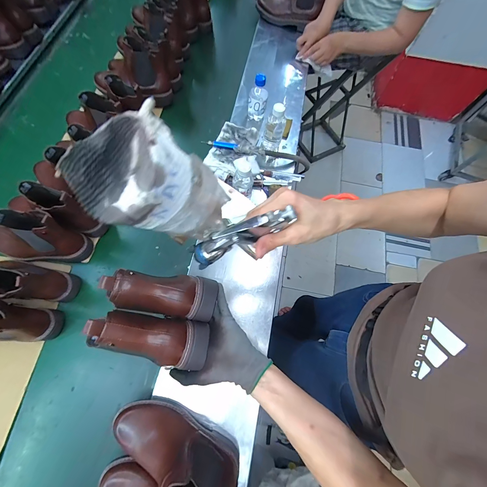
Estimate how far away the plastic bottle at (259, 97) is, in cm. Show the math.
Opposite edges: (262, 73), (254, 120)
Real size ≈ 14.8 cm
Size in the image = √((262 - 254)² + (120 - 73)²) = 48 px
Focal length ≈ 230 px
Distance = focal length · real size / size in the image = 230 · 14.8 / 48 = 70.9 cm
